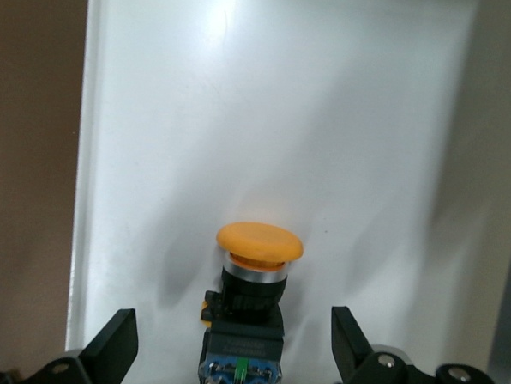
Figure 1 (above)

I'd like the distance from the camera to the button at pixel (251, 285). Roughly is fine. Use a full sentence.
As far as I can tell, the button at pixel (251, 285) is 20 cm from the camera.

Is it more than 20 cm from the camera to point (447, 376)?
no

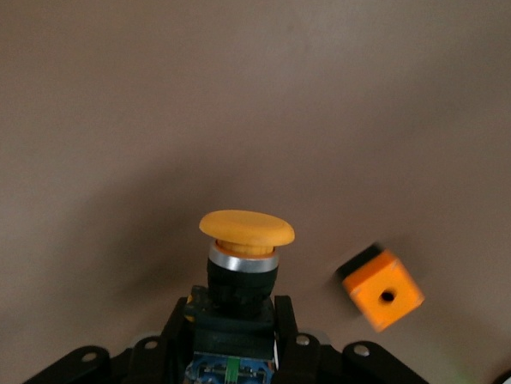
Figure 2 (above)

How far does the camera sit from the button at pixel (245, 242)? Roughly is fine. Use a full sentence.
The camera is separated from the button at pixel (245, 242) by 14 cm.

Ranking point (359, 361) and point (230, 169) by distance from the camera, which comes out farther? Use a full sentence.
Of point (359, 361) and point (230, 169), the camera is farther from point (230, 169).

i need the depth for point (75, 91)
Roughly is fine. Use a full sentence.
The distance from the camera to point (75, 91) comes out to 40 cm.

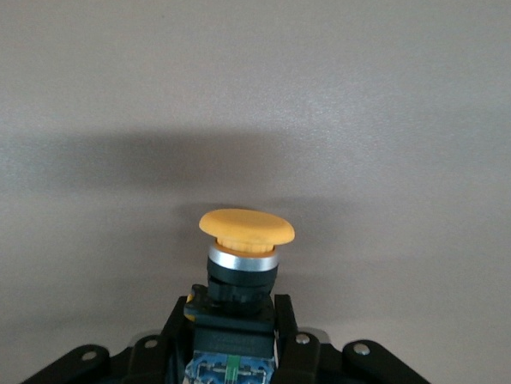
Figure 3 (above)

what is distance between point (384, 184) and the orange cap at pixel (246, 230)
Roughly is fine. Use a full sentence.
From point (384, 184) to the orange cap at pixel (246, 230) it is 8 cm.

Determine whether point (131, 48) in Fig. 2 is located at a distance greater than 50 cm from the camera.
no

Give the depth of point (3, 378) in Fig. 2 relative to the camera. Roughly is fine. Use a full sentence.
Point (3, 378) in Fig. 2 has a depth from the camera of 49 cm.

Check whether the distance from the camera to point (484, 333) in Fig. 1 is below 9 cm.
no

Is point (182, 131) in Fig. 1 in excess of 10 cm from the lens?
yes

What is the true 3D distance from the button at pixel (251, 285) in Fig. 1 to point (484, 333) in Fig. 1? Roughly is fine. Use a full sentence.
The Euclidean distance from the button at pixel (251, 285) in Fig. 1 to point (484, 333) in Fig. 1 measures 16 cm.

